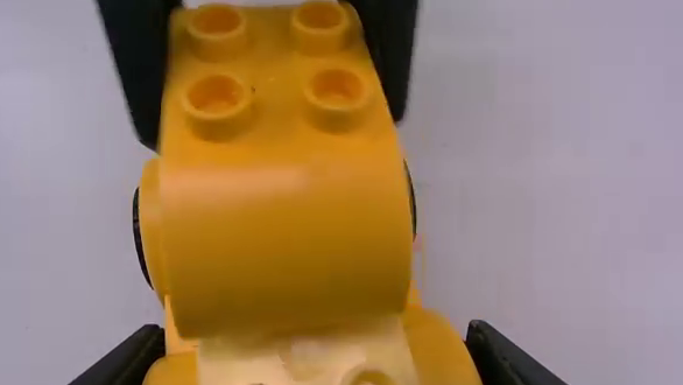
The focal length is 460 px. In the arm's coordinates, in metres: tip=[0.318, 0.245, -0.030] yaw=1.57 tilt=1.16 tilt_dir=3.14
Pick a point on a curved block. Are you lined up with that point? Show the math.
Curved block: pixel (287, 235)
Spot straight below the gripper: (314, 350)
Gap right in the picture ≈ -0.003 m
Gap up in the picture ≈ 0.000 m
Picture right, in the arm's axes = (cos(yaw), sin(yaw)) = (cos(1.57), sin(1.57)) = (0.001, 1.000)
Picture up, in the arm's axes = (-sin(yaw), cos(yaw)) = (-1.000, 0.001)
Move = gap right · picture right + gap up · picture up = -0.003 · (0.001, 1.000) + 0.000 · (-1.000, 0.001) = (0.000, -0.003) m
Target = tip + move = (0.318, 0.245) + (0.000, -0.003) = (0.318, 0.242) m
Distance to move = √(0.000² + (-0.003)²) = 0.003 m
Lined up (within 0.02 m)? 0.003 < 0.02, so yes
